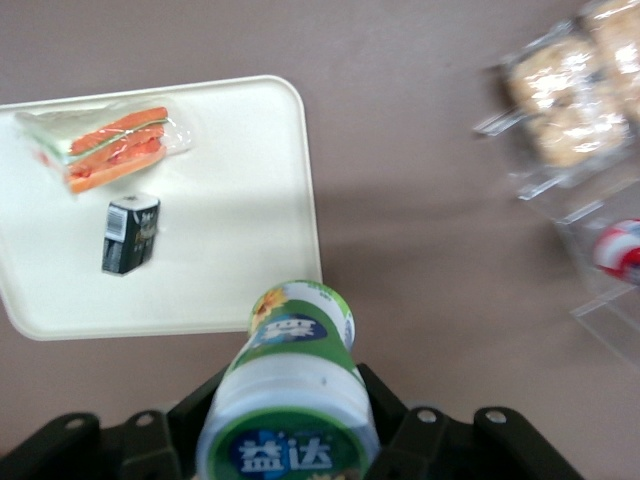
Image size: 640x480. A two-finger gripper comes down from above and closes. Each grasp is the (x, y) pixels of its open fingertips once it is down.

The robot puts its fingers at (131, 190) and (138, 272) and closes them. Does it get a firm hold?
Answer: No

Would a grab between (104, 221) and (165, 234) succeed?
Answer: Yes

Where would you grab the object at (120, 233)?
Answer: [[99, 220], [168, 241]]

